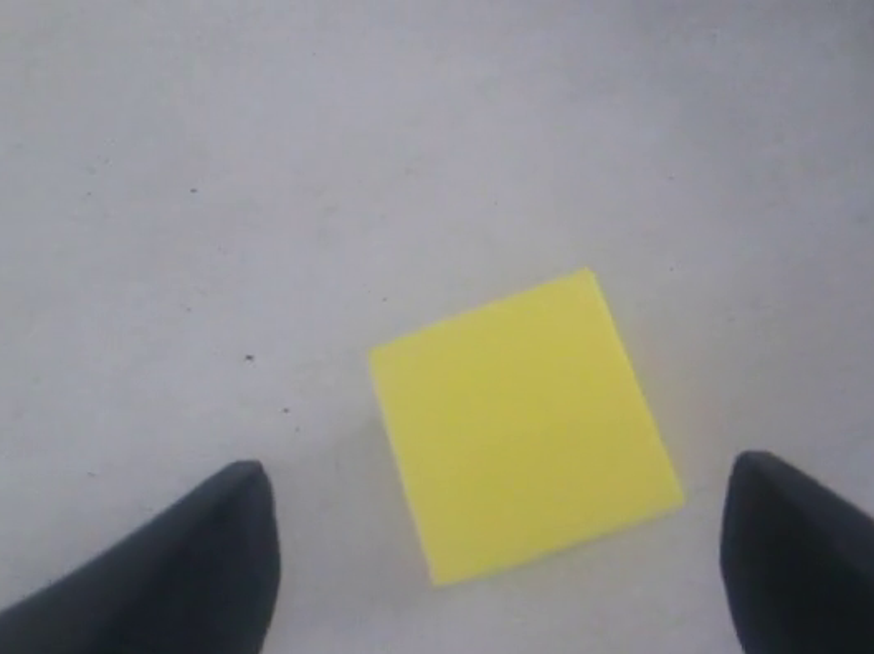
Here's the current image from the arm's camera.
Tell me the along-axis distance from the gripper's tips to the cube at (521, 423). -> 7 centimeters.
